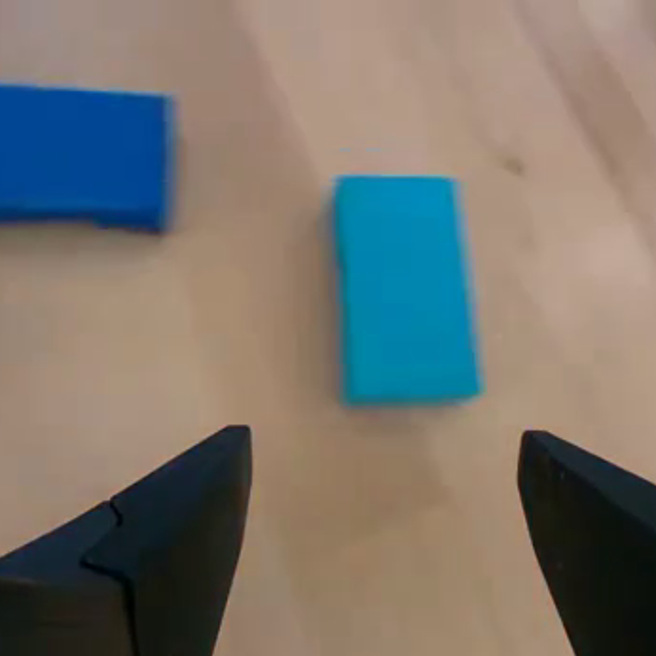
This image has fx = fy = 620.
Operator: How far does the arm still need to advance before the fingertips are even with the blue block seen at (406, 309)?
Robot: For the fingertips to be even with the blue block seen at (406, 309), the arm must advance 5.6 centimeters.
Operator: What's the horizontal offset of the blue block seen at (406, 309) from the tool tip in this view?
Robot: To line the gripper up with the blue block seen at (406, 309), it needs to move 1.0 centimeters right.
